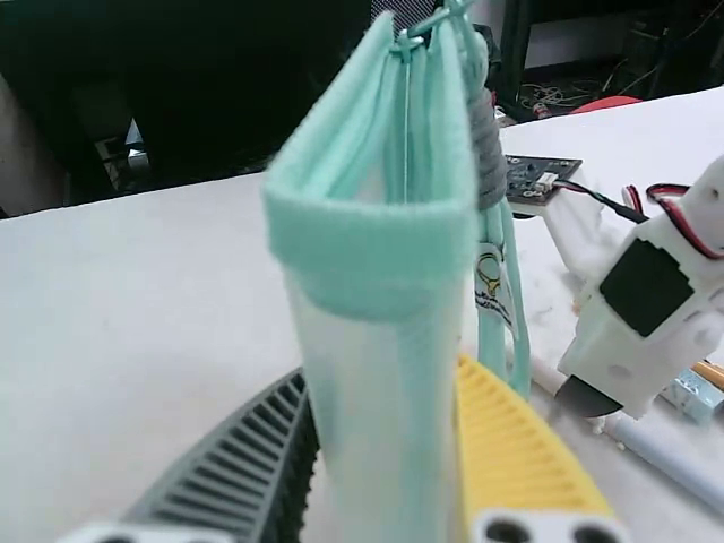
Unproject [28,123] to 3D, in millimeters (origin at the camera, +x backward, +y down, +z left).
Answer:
(-1217, -353, 790)

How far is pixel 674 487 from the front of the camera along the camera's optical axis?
0.845 ft

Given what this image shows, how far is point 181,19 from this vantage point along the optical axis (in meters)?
0.609

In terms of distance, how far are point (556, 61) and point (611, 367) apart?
2.587 metres

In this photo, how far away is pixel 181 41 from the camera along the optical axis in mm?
632

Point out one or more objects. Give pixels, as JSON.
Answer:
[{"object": "pouch", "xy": [379, 260]}]

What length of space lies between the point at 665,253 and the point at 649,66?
2402mm

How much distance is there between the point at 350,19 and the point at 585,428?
1.921ft

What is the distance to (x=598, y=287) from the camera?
20.3cm

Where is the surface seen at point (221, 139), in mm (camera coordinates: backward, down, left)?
(-754, -196, 206)

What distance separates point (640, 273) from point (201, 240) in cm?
34.9

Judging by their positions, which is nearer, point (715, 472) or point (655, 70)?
point (715, 472)

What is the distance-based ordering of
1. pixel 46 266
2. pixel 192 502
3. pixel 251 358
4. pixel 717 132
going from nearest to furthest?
pixel 192 502 → pixel 251 358 → pixel 46 266 → pixel 717 132

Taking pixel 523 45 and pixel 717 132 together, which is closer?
pixel 717 132

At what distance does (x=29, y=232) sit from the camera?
459 mm

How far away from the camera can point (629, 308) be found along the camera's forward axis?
19.4 centimetres

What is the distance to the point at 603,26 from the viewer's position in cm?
234.6

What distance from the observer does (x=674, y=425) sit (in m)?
0.282
